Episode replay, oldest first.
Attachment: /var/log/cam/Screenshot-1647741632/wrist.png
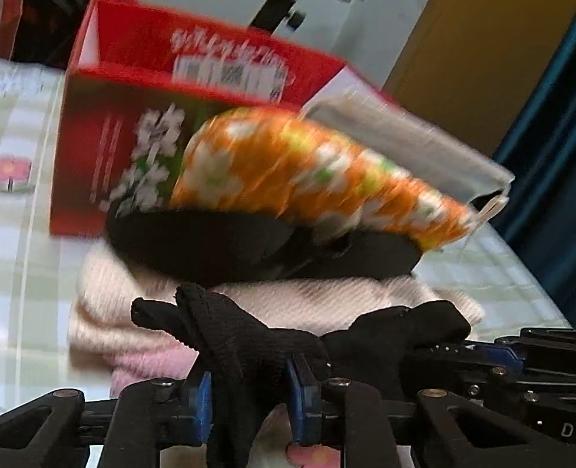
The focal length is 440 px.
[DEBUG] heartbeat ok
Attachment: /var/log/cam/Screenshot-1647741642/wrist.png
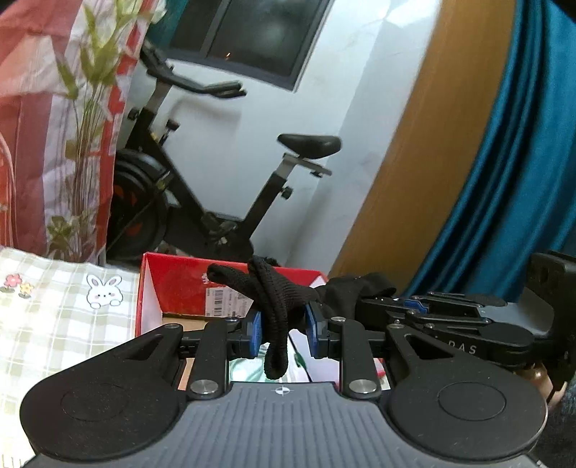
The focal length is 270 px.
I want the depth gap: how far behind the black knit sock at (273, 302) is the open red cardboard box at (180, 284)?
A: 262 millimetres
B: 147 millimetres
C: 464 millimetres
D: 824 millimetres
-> A
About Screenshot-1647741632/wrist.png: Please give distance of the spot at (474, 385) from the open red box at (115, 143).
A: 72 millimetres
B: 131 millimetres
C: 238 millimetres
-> C
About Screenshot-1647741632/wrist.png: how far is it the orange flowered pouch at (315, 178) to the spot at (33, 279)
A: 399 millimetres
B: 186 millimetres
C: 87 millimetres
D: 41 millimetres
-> B
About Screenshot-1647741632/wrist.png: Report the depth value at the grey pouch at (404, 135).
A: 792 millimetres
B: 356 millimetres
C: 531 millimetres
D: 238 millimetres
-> D
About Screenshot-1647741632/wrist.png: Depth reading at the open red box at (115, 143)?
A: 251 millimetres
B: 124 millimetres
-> A
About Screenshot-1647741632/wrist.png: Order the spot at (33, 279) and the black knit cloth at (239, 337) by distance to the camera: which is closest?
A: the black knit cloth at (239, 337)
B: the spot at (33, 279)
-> A
